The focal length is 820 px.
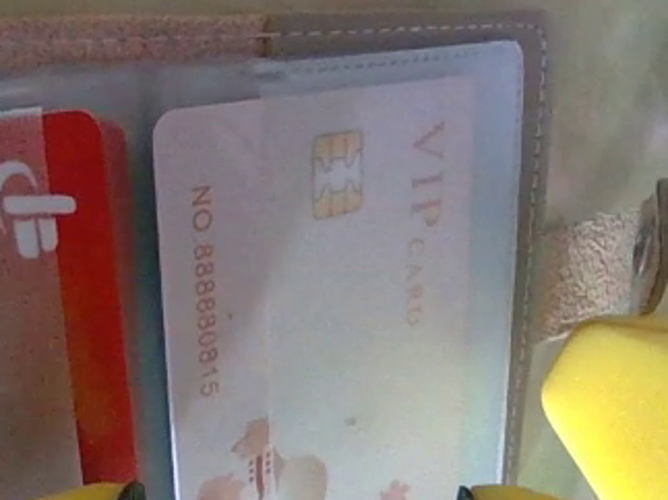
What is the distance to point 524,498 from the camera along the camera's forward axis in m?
0.09

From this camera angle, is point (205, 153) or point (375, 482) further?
point (375, 482)

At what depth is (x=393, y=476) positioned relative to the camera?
0.13 meters

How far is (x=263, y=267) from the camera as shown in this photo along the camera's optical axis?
0.10 meters

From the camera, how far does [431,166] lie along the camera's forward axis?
123 mm

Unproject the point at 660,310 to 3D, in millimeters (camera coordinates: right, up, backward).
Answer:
(76, -14, -193)

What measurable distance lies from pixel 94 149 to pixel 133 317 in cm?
2.0

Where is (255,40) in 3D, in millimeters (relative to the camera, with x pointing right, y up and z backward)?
(-11, 28, -108)

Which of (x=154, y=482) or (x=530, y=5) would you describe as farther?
(x=530, y=5)

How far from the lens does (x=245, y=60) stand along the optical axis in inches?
4.09

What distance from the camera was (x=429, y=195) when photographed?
123mm

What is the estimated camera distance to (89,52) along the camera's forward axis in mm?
93

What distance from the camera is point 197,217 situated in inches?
3.82

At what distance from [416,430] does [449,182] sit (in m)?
0.04

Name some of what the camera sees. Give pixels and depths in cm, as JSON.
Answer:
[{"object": "white card", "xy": [334, 346], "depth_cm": 11.6}]

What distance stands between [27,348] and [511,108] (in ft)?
0.29

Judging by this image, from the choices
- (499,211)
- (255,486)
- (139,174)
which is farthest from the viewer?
(499,211)

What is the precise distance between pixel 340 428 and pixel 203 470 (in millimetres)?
23
